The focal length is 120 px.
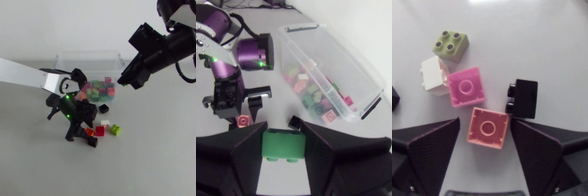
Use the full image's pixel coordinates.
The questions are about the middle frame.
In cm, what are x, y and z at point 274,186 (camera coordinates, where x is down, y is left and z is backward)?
(22.7, 4.6, -25.4)

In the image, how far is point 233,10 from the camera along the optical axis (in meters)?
0.66

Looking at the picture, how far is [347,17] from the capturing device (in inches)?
19.55

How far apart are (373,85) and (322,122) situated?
0.587ft

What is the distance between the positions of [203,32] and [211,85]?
0.28m

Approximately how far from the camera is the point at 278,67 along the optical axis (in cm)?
44.4

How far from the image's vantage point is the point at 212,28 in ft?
0.41

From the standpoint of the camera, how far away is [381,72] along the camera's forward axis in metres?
0.48

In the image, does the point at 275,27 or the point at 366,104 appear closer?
the point at 366,104

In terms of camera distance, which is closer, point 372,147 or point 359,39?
point 372,147

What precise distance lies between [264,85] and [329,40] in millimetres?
260

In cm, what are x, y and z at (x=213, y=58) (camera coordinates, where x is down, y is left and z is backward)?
(-6.5, 13.2, -16.4)

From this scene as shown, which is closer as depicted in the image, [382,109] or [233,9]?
[382,109]

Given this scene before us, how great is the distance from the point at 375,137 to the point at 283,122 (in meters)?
0.35

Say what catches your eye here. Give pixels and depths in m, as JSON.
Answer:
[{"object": "green brick", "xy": [284, 145], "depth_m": 0.083}]

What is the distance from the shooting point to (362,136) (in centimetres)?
36.9

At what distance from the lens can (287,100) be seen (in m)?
0.38

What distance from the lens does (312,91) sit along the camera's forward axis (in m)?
0.29
